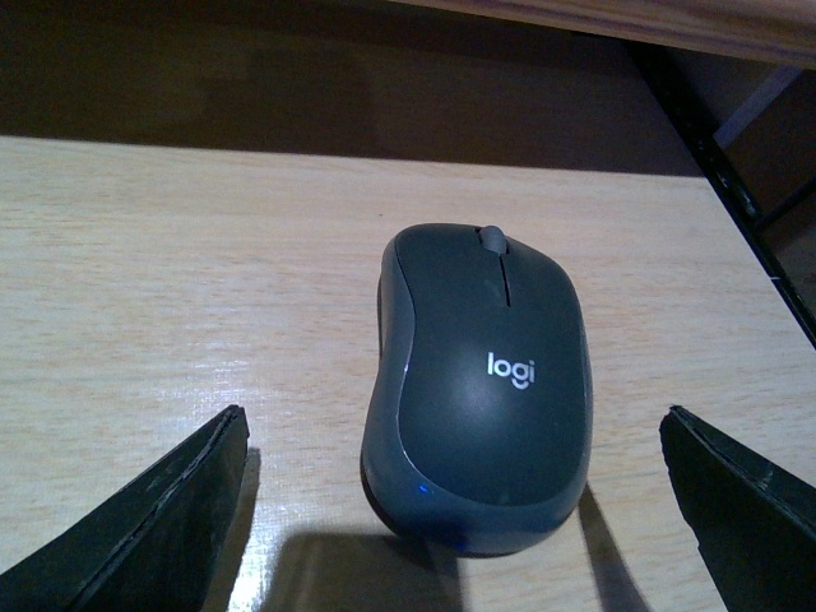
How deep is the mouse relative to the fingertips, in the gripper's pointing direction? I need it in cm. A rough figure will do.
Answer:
Approx. 1 cm.
